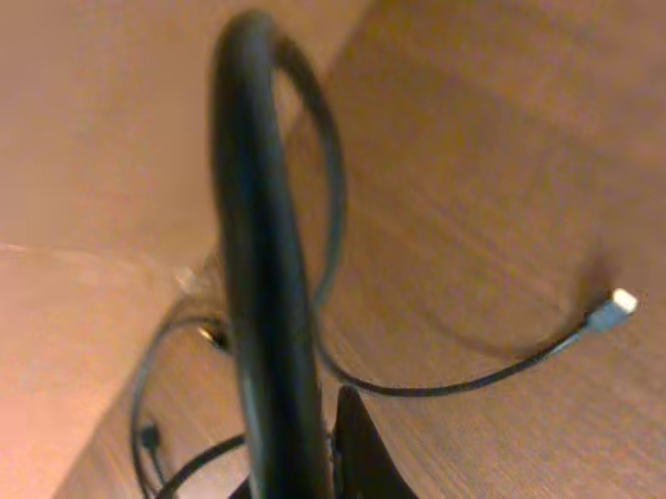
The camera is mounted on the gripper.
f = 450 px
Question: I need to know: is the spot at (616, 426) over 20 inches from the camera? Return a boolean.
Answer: false

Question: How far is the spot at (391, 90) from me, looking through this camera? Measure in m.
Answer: 0.381 metres

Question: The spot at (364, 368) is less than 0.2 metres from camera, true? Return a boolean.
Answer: false

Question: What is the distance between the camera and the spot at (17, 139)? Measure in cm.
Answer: 26.8 centimetres

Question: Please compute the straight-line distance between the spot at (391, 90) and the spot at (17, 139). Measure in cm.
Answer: 27.2 centimetres

